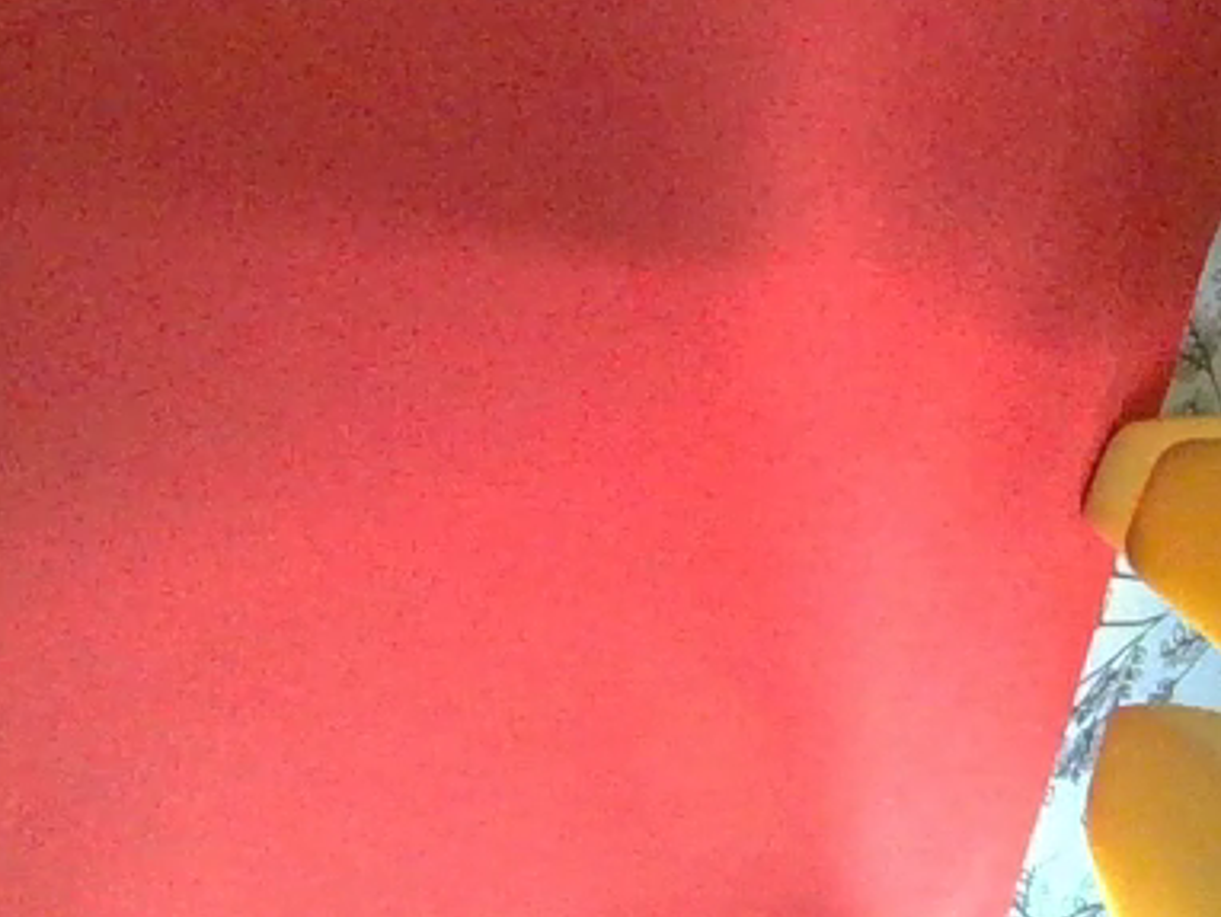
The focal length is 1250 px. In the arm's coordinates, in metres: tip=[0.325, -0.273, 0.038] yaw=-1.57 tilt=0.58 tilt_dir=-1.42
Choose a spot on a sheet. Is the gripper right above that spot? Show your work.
Sheet: pixel (417, 196)
Spot straight below the gripper: (368, 628)
Gap right in the picture ≈ 0.006 m
Gap up in the picture ≈ 0.039 m
Picture right, in the arm's axes = (cos(yaw), sin(yaw)) = (cos(-1.57), sin(-1.57)) = (0.001, -1.000)
Picture up, in the arm's axes = (-sin(yaw), cos(yaw)) = (1.000, 0.001)
Move = gap right × picture right + gap up × picture up = 0.006 × (0.001, -1.000) + 0.039 × (1.000, 0.001) = (0.039, -0.006) m
Goal = tip + move = (0.325, -0.273) + (0.039, -0.006) = (0.364, -0.279) m
Length of the move = √(0.039² + (-0.006)²) = 0.039 m
Lined up (within 0.02 m)? 0.039 ≥ 0.02, so no
